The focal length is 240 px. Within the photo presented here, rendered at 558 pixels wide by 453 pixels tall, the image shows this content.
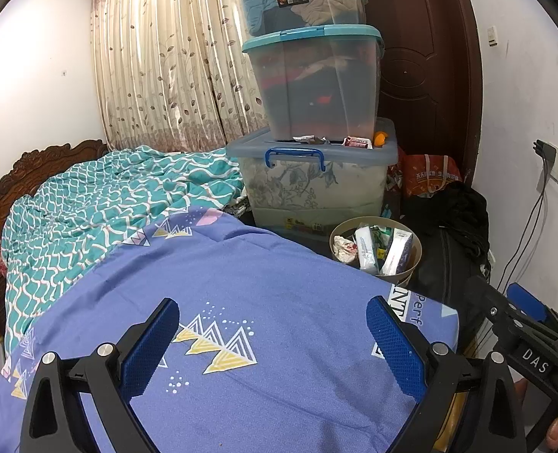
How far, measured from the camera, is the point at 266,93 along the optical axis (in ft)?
1.83

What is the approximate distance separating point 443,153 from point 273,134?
1.11 meters

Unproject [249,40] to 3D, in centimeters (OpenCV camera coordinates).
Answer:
(-7.3, -48.3, 46.3)

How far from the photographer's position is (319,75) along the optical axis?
1.576ft

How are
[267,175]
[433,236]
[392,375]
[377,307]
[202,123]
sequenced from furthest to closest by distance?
[202,123]
[433,236]
[267,175]
[392,375]
[377,307]

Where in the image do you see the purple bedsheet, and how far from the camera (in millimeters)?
(242, 286), 403 millimeters

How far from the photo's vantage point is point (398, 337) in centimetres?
7.5

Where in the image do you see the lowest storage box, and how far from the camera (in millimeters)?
(314, 152), 501 millimeters

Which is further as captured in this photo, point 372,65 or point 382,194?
point 382,194

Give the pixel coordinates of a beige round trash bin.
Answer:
[410,265]

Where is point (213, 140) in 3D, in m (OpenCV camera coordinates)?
(-0.423, -0.564, 1.417)

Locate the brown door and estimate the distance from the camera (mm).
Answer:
(425,75), 925 mm

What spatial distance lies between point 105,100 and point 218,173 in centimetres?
184.9

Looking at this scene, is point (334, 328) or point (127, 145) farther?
point (127, 145)

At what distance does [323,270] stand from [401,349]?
34.0 centimetres

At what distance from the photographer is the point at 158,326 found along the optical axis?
8.5 cm

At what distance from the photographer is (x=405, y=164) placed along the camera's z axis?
107.3 centimetres

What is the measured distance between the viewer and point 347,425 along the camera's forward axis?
0.608 ft

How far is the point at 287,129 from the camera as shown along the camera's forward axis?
606mm

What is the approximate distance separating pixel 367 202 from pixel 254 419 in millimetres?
523

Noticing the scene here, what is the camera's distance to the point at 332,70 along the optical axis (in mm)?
461

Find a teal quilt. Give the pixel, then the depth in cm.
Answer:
(108, 209), 85.4 cm
